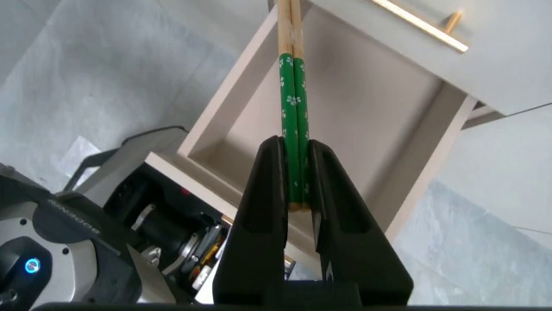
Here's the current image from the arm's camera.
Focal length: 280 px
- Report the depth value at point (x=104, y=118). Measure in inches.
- Estimated at 40.3 in.
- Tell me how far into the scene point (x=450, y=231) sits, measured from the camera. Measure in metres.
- Somewhere near 0.943 m.
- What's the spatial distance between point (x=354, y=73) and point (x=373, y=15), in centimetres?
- Roughly 21.9 cm.
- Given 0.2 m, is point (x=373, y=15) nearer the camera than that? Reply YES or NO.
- NO
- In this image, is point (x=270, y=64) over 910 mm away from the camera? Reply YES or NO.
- NO
